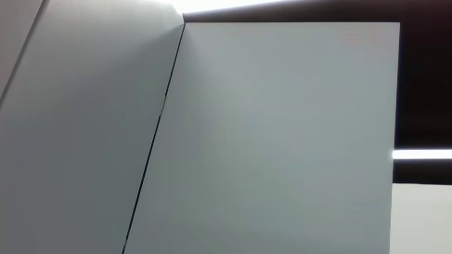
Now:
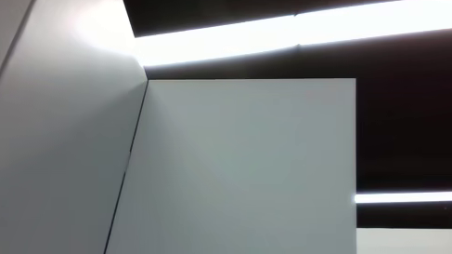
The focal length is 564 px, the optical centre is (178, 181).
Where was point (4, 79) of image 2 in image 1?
[42, 17]
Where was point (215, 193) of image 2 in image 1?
[250, 138]
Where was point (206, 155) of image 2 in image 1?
[241, 101]
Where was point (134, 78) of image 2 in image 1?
[171, 21]
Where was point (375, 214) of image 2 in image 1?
[415, 171]
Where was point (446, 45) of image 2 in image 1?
out of view
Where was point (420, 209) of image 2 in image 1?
out of view
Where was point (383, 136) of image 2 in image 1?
[427, 88]
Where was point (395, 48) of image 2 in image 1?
out of view
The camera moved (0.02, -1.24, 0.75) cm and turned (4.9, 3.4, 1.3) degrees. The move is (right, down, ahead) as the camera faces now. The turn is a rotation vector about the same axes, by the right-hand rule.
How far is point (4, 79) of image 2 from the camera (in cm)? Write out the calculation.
In image 1: (42, 17)
Lens distortion: small
With the camera's turn undone = (42, 17) rotated by (-4.9, -3.4, -1.3) degrees = (6, 69)
Parallax in y = 69 − 79 = -10 px
Pixels from centre = 69 − 181 = -112 px
Depth = (focal length × move down − pixels from centre × move ahead) ÷ parallax = (564 × (-1.24) − (-112) × 0.75) ÷ (-10) = (-699.36 − (-84)) ÷ (-10) = -615.36 ÷ (-10) = 61.5 cm
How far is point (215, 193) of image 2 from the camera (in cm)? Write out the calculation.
In image 1: (250, 138)
Lens distortion: small
With the camera's turn undone = (250, 138) rotated by (-4.9, -3.4, -1.3) degrees = (216, 185)
Parallax in y = 185 − 193 = -8 px, too small to triangulate
Depth by eye ≈ 95.8 cm
